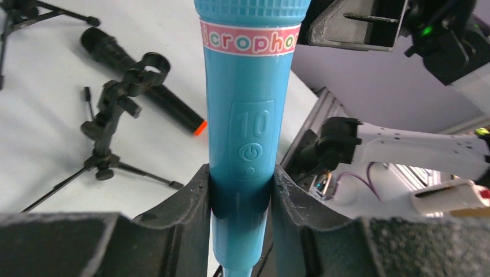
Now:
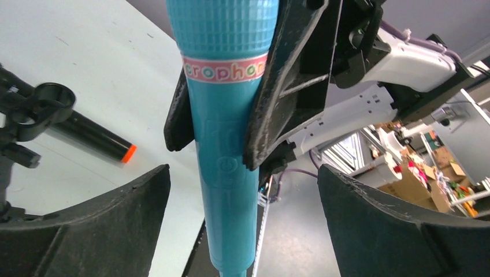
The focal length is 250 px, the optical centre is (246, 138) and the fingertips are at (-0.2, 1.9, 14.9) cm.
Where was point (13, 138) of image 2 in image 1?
[126, 91]
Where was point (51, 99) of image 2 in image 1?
[152, 66]
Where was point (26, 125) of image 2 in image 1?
[135, 83]
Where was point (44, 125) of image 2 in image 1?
[146, 86]
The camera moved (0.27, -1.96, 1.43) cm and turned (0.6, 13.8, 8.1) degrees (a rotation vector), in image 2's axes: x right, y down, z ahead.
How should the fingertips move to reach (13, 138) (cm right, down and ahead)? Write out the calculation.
In image 1: (126, 91)
Lens distortion: small
With the camera's turn undone = (126, 91) rotated by (-0.6, -13.8, -8.1) degrees = (34, 111)
Parallax in y = 111 - 138 = -27 px
Pixels from centre = 111 - 138 = -27 px
Depth = (focal length * move down - pixels from centre * move ahead) / parallax = (250 * (-1.96) - (-27) * 1.43) / (-27) = (-490 - (-38.61)) / (-27) = -451.39 / (-27) = 16.7 cm
Right of the camera: about -15.8 cm
Down from the camera: about 0.0 cm
From the fingertips = (right, down, depth) - fingertips = (-15.8, 0.0, 16.7) - (-0.2, 1.9, 14.9) = (-15.6, -1.9, 1.8) cm
Is that point where the fingertips would close? no
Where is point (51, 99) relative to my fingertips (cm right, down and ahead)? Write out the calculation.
In image 1: (152, 66)
Lens distortion: small
With the camera's turn undone = (152, 66) rotated by (-0.6, -13.8, -8.1) degrees = (64, 79)
Parallax in y = 79 - 99 = -20 px
Pixels from centre = 79 - 138 = -59 px
Depth = (focal length * move down - pixels from centre * move ahead) / parallax = (250 * (-1.96) - (-59) * 1.43) / (-20) = (-490 - (-84.37)) / (-20) = -405.63 / (-20) = 20.3 cm
Right of the camera: about -16.1 cm
Down from the camera: about -3.2 cm
From the fingertips = (right, down, depth) - fingertips = (-16.1, -3.2, 20.3) - (-0.2, 1.9, 14.9) = (-15.9, -5.1, 5.4) cm
Is that point where the fingertips would close? no
